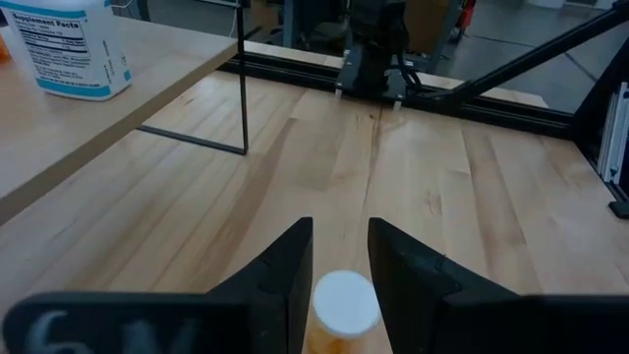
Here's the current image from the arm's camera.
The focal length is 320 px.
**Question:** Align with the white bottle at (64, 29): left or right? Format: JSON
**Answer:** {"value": "left"}

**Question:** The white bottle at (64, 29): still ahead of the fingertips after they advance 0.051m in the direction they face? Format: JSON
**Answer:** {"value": true}

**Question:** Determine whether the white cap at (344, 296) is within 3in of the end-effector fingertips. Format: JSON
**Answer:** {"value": false}

